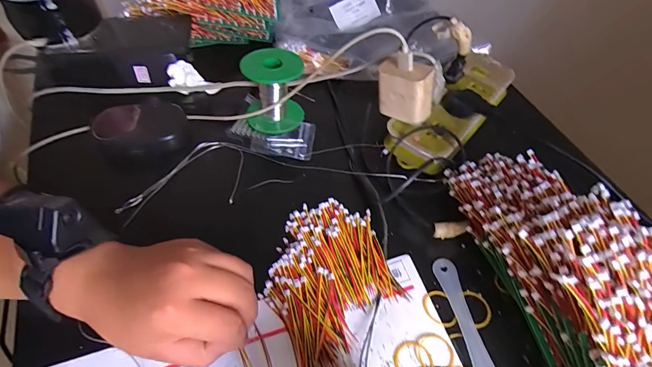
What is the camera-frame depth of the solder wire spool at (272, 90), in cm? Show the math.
Opposite edges: (272, 47), (272, 134)
Physical size across the line of sight ≈ 10.0 cm
Size in the image = 134 − 47 = 87 px
Focal length ≈ 370 px
Depth = focal length × physical size ÷ size in the image = 370 × 10.0 ÷ 87 = 42.5 cm
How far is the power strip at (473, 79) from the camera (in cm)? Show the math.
Opposite edges: (493, 58), (397, 163)
Physical size across the line of sight ≈ 16.5 cm
Size in the image = √((493 − 397)² + (163 − 58)²) = 142 px
Depth = focal length × physical size ÷ size in the image = 370 × 16.5 ÷ 142 = 43.0 cm
